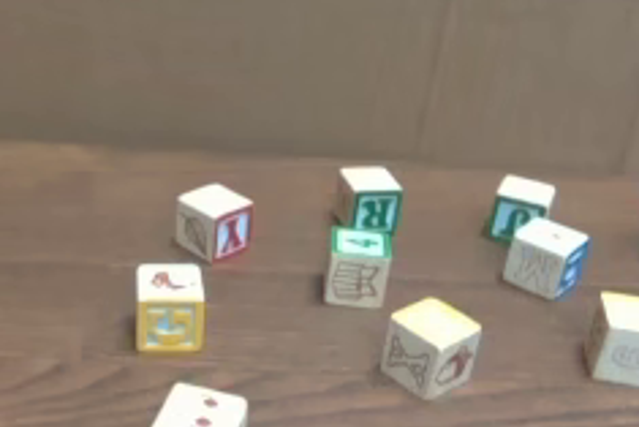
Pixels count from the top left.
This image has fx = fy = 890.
| width across the small wooden cube at (x=436, y=335) | 4.4 cm |
| closest to lens, the small wooden cube at (x=436, y=335) or the picture-face cube at (x=199, y=422) | The picture-face cube |
| distance from camera to the cream picture cube at (x=634, y=333) | 39.5 cm |
